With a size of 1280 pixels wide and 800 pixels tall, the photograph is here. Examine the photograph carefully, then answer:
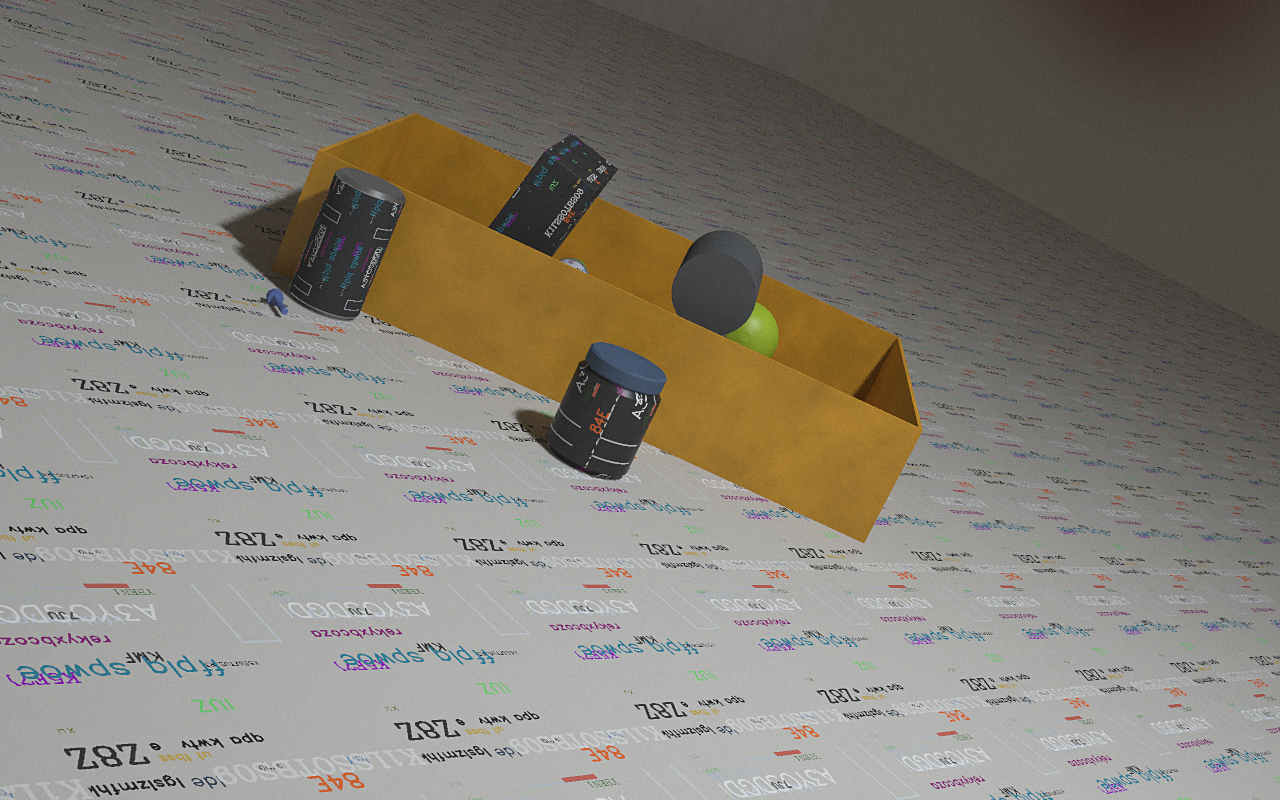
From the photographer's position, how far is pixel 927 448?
2070 millimetres

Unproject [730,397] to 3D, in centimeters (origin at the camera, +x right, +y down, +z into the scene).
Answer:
(8.2, -0.2, 158.5)

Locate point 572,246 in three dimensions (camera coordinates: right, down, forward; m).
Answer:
(-0.076, -0.173, 1.967)

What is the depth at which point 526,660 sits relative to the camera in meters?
1.08

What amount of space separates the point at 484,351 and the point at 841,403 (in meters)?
0.33

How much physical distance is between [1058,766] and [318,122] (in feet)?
4.54

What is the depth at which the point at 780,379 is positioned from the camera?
1576 mm

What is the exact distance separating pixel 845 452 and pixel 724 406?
118 mm

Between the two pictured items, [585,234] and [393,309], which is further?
[585,234]

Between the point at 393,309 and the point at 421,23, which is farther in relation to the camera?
the point at 421,23

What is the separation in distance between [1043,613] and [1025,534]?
255 mm

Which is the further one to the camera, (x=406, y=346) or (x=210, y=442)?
(x=406, y=346)

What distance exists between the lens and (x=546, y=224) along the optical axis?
1.61m

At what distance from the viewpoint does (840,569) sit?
4.943 feet

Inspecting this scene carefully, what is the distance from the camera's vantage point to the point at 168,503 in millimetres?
1062

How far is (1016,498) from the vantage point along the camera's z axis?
6.663 feet

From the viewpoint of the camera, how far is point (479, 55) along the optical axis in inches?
141.31

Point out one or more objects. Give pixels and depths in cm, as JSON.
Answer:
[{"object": "bolt", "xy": [276, 300], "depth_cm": 149.0}, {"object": "can", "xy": [347, 244], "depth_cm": 151.4}]
